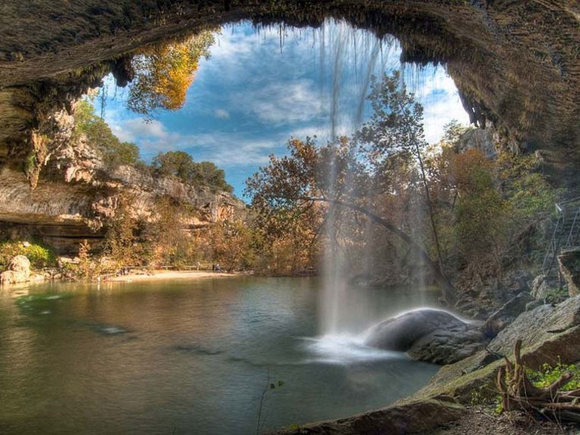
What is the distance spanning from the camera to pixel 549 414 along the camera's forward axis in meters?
3.13

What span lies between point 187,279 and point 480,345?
85.1 ft

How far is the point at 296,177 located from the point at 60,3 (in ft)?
50.7

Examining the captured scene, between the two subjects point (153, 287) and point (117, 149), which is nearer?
point (153, 287)

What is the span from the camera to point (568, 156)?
7596mm

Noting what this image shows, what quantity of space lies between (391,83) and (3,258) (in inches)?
1073

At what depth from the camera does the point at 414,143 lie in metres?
18.8

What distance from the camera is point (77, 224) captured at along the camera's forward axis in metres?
30.6

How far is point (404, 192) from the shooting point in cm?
2135

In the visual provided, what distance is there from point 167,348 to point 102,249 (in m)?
25.7

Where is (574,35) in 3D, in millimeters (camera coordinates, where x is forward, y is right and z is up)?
(4704, 3478, 2214)

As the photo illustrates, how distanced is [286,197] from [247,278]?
692 inches

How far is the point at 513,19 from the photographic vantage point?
15.0 feet

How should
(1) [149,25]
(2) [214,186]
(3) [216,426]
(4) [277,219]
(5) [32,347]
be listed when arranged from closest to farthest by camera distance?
(1) [149,25]
(3) [216,426]
(5) [32,347]
(4) [277,219]
(2) [214,186]

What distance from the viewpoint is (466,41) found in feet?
19.3

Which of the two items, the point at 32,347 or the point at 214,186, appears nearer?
the point at 32,347

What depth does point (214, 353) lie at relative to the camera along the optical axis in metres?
9.61

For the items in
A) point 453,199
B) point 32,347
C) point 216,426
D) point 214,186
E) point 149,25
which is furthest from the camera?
point 214,186

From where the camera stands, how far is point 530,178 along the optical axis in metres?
13.9

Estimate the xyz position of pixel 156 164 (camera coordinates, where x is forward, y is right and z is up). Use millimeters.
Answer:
(37209, -12710, 5027)

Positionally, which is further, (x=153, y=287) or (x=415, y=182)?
(x=153, y=287)

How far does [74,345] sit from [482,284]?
17010mm

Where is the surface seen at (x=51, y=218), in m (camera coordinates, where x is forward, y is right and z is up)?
(28.44, -17.41, -0.09)
